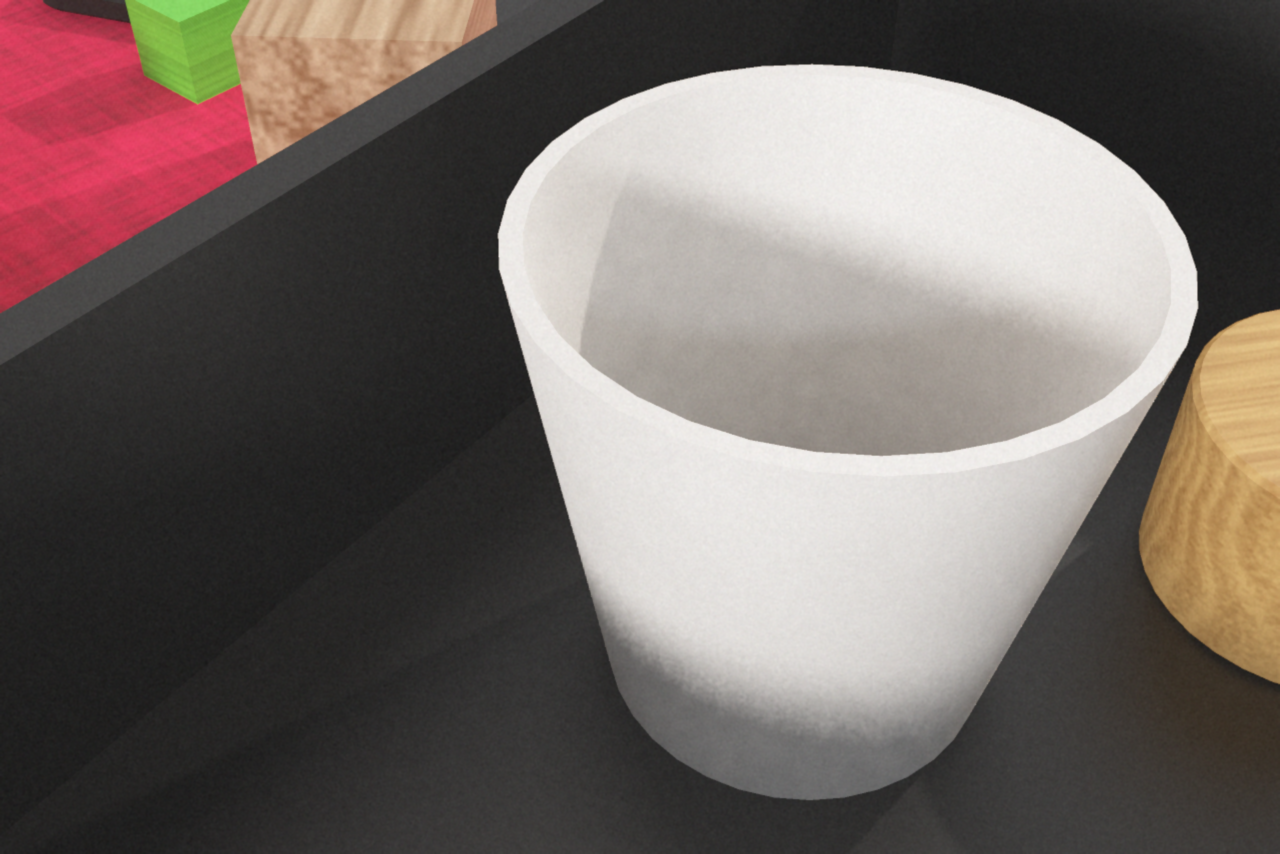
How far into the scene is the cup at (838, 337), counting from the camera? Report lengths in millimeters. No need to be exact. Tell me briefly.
Estimated at 233 millimeters.

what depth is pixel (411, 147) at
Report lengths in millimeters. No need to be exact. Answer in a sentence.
The depth is 220 millimeters.

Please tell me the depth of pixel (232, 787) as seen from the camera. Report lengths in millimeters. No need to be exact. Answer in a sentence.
It's 214 millimeters away.

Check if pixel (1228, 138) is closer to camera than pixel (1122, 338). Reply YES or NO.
NO.

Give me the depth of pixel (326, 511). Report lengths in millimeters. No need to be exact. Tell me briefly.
Maybe 240 millimeters.

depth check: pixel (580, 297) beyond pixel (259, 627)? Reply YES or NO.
NO.

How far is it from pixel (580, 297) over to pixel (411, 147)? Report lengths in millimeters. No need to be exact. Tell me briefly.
Roughly 38 millimeters in a straight line.

